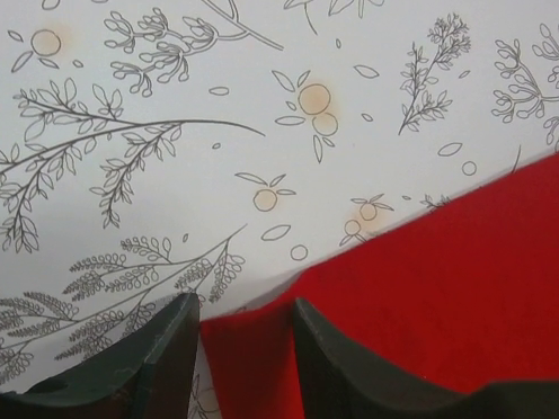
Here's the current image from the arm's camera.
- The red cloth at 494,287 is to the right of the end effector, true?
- yes
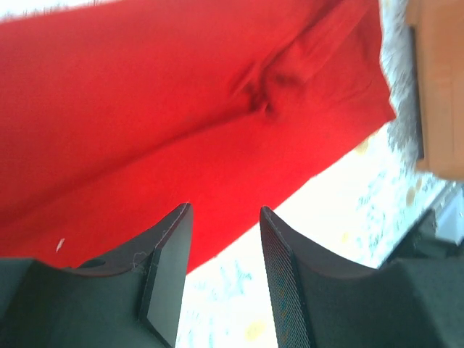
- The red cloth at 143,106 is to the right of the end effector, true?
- no
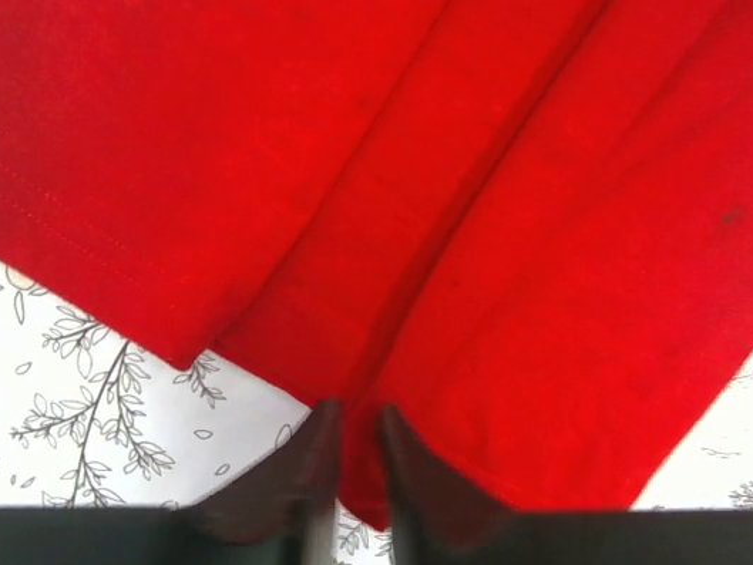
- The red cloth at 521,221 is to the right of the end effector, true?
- yes
